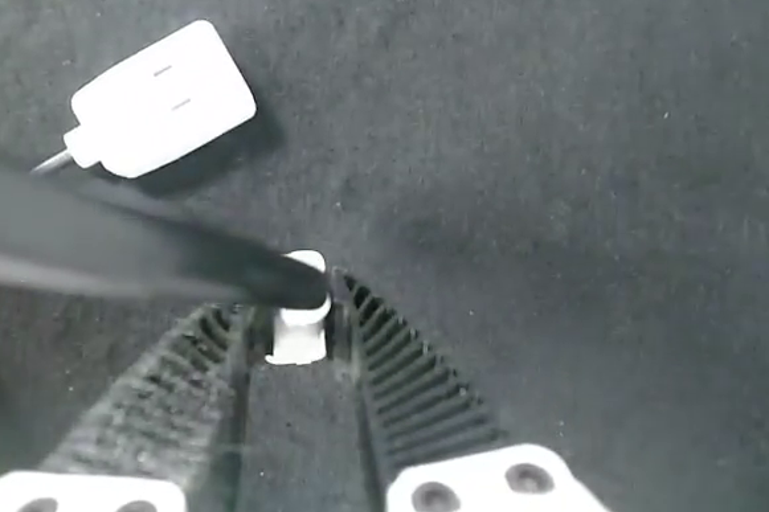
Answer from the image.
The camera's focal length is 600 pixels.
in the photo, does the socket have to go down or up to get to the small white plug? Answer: Down
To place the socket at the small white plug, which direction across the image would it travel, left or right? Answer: Right
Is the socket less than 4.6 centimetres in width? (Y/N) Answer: Y
